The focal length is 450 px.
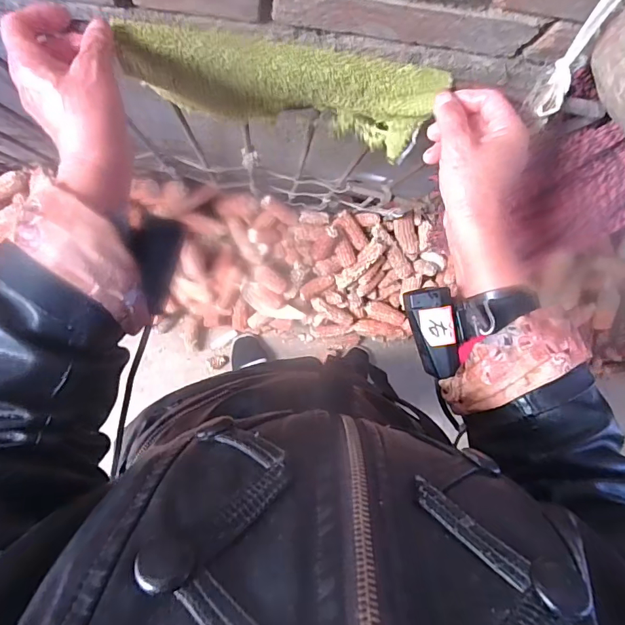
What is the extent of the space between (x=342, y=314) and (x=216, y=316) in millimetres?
298

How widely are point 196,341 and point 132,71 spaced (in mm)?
821

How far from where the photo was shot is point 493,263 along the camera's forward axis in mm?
324

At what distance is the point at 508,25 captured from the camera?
400mm

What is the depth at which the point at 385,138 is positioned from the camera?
0.429 meters

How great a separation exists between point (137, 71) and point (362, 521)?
359mm

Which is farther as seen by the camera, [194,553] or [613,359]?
[613,359]

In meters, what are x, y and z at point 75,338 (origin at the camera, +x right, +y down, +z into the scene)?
(-0.140, 0.015, 0.269)

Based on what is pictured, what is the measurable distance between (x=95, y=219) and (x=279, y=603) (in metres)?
0.229

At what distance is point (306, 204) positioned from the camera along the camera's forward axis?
95.8 cm

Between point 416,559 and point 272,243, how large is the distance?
2.832 ft

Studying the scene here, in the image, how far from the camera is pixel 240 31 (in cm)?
43.2

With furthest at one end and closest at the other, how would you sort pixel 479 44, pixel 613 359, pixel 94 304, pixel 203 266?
pixel 613 359 > pixel 203 266 > pixel 479 44 > pixel 94 304

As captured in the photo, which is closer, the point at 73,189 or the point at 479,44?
the point at 73,189

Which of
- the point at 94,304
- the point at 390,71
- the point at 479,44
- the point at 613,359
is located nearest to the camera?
the point at 94,304

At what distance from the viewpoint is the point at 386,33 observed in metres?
0.426

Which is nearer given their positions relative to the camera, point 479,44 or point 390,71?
point 390,71

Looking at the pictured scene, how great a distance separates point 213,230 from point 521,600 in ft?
2.899

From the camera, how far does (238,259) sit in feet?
3.230

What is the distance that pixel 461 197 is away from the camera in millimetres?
326

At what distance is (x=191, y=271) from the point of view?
101.5 cm

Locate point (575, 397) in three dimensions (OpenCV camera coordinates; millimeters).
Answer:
(170, 55, 293)

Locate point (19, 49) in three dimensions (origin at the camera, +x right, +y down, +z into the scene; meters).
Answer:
(-0.181, -0.163, 0.281)
